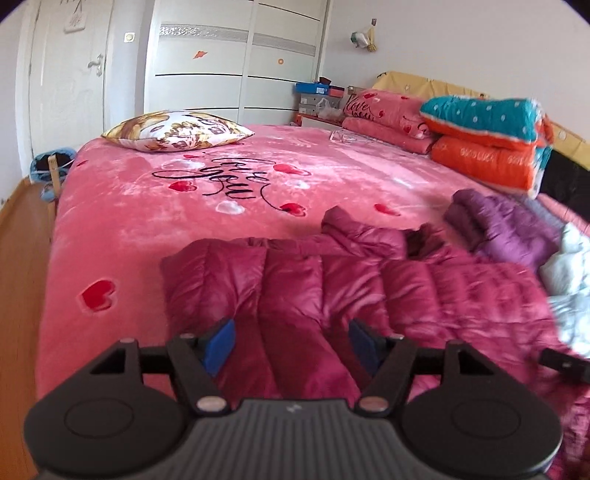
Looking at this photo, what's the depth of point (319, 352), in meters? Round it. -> 0.15 m
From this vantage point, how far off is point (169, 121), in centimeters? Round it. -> 58 cm
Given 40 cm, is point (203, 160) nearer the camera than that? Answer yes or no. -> no
